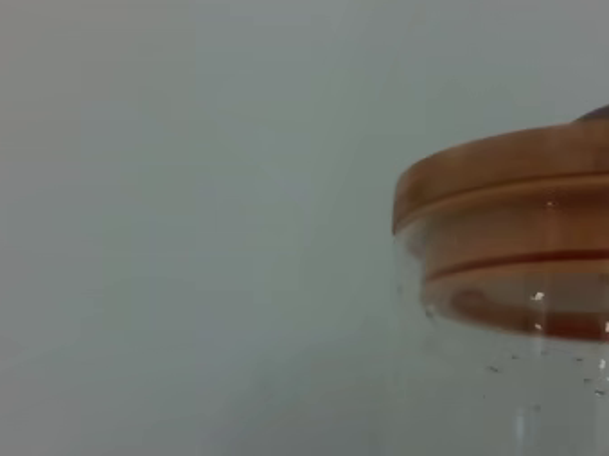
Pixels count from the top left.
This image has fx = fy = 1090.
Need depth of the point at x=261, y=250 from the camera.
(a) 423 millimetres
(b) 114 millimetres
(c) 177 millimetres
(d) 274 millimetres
(a)
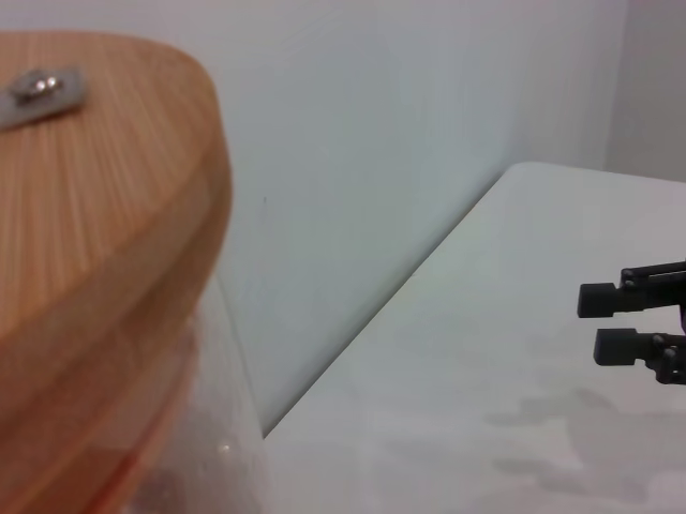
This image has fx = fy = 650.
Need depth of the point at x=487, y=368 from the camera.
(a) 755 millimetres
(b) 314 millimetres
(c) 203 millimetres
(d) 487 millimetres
(d)
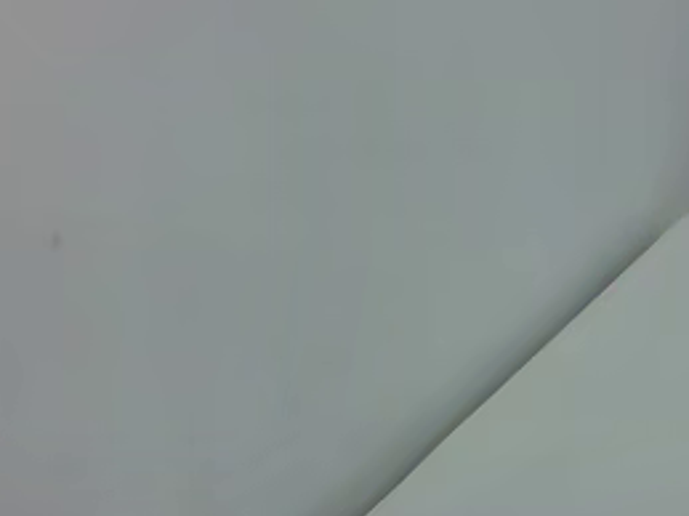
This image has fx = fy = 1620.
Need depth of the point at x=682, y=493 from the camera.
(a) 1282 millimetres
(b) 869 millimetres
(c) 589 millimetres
(c)
